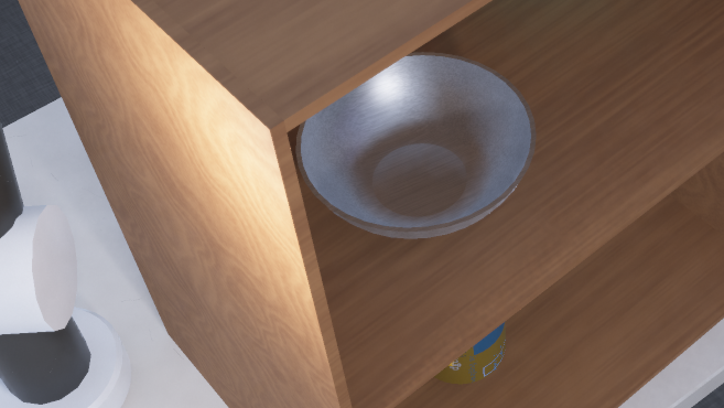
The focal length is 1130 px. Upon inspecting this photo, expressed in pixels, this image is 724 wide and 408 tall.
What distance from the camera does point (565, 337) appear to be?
0.917 metres

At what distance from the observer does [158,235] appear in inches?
29.04

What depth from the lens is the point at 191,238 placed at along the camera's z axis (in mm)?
654

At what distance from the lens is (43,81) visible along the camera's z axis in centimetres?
246.6

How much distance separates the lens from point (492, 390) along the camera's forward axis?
0.894m

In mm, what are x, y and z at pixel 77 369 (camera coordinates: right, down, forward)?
(-226, 132, 897)

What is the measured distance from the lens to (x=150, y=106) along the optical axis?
0.553m

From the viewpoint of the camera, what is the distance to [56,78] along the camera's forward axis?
2.361 feet

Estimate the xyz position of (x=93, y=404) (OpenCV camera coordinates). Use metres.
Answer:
(-0.213, 0.158, 0.894)

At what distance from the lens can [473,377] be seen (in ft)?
2.915

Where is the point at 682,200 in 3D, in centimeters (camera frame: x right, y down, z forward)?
(28.0, -0.3, 98.3)

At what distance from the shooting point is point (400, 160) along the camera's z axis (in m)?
0.724

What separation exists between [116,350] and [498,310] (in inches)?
15.56

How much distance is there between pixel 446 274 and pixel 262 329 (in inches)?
4.56
